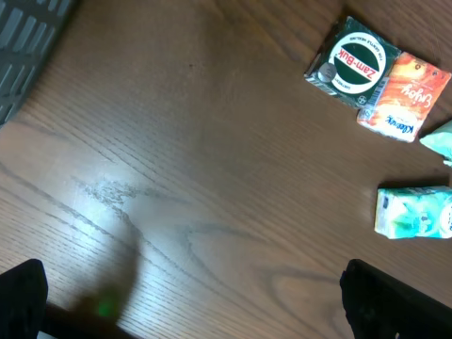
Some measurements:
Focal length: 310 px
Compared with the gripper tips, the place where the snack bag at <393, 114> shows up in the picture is higher.
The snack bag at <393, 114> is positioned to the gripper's right.
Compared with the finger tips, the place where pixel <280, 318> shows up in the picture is lower.
